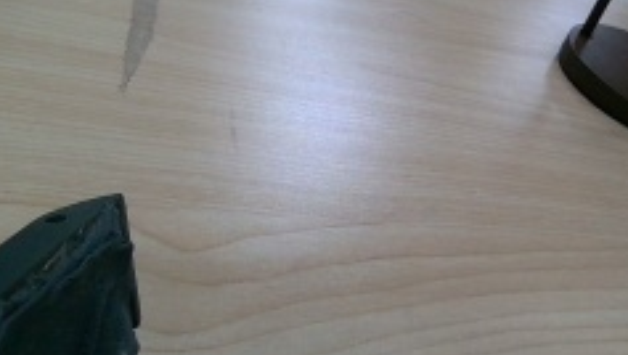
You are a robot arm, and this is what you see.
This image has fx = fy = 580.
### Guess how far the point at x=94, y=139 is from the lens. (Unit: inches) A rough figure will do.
~7 in

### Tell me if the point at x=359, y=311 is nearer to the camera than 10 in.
Yes

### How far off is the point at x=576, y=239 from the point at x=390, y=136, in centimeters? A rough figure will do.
~8 cm

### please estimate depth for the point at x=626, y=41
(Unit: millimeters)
~324 mm

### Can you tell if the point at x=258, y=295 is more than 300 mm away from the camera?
No

